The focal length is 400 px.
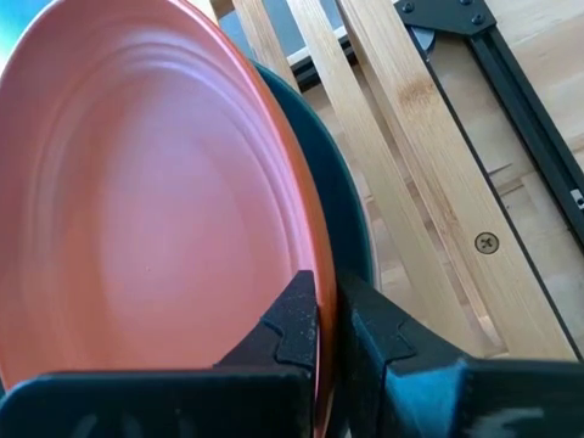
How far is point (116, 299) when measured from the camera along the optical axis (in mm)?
181

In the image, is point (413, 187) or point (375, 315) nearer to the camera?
point (375, 315)

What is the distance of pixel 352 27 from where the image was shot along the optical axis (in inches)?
7.80

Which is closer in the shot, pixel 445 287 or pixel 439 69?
pixel 445 287

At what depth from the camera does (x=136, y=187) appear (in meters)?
0.176

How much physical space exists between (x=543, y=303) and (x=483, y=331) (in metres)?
0.025

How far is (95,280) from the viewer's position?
187 mm

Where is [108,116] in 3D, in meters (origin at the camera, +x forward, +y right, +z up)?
(0.175, -0.082, 0.046)

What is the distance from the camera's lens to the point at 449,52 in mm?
341

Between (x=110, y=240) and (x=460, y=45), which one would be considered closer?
(x=110, y=240)

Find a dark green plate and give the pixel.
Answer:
(342, 231)

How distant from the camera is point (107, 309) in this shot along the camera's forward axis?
182mm

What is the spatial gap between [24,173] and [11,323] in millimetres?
73

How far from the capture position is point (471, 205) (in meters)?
0.168

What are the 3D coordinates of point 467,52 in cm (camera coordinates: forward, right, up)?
(33.6, 15.0, 14.2)

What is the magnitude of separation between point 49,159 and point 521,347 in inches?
8.91

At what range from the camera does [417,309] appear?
168 millimetres

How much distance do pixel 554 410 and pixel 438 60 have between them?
360mm
